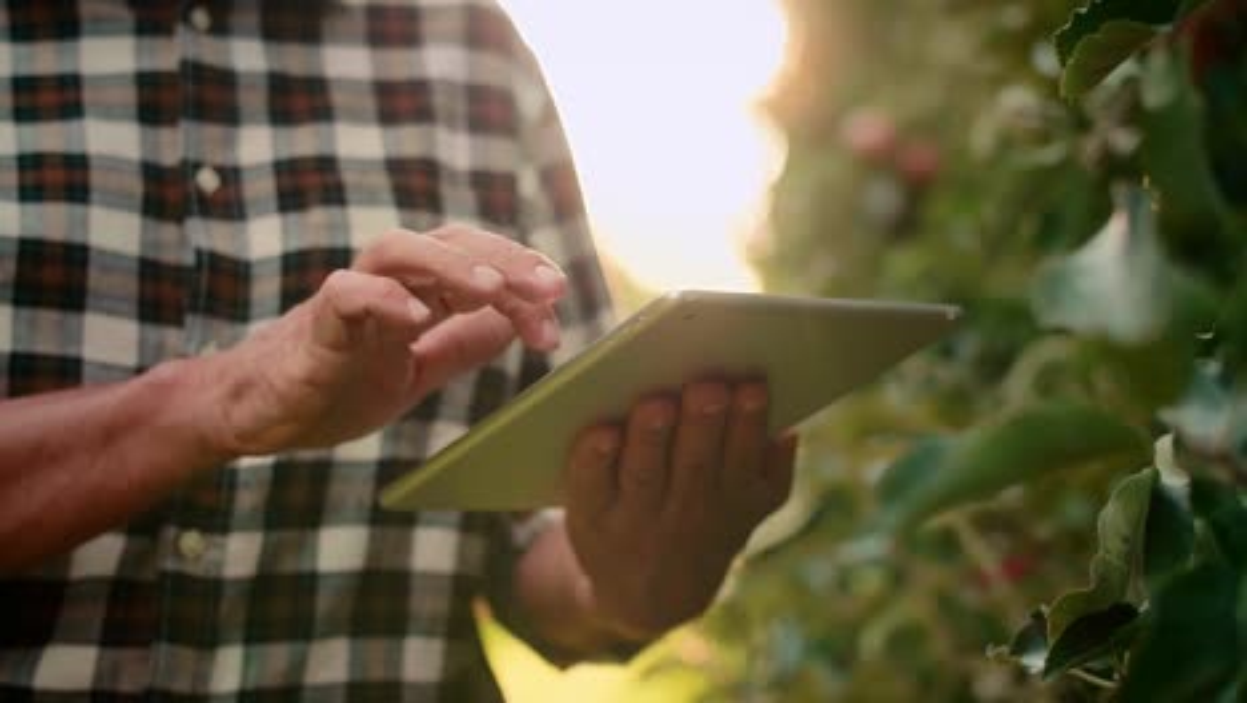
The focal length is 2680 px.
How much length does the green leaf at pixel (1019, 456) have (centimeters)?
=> 9.6 centimetres.
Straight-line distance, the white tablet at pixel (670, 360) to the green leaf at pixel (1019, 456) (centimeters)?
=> 13.9 centimetres.
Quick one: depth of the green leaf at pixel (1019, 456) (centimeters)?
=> 101.8 centimetres.
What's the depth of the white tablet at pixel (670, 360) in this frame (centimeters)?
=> 103.7 centimetres.
